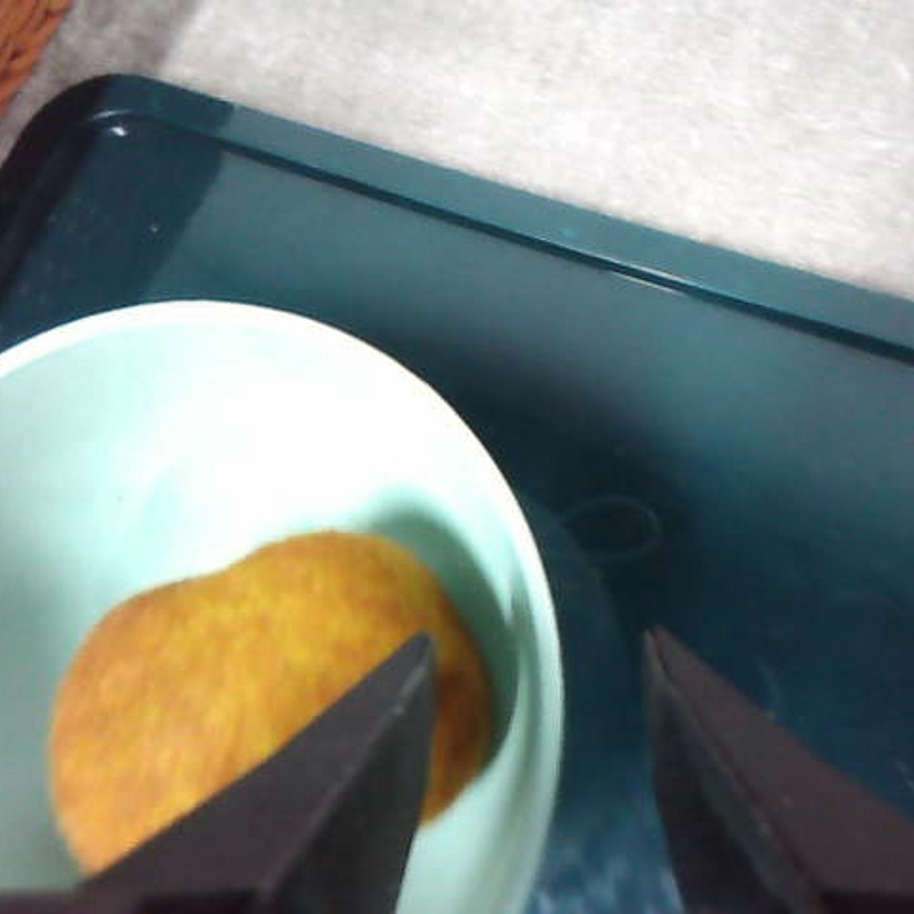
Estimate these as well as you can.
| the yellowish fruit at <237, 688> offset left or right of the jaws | 4.6 centimeters to the left |
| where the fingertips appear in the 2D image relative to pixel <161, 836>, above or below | above |
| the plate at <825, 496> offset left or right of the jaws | 5.5 centimeters to the right |
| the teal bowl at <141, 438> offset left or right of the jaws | 7.4 centimeters to the left |
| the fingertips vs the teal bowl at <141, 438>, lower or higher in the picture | lower |
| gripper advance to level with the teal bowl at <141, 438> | 4.8 centimeters |
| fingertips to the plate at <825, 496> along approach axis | 4.8 centimeters |
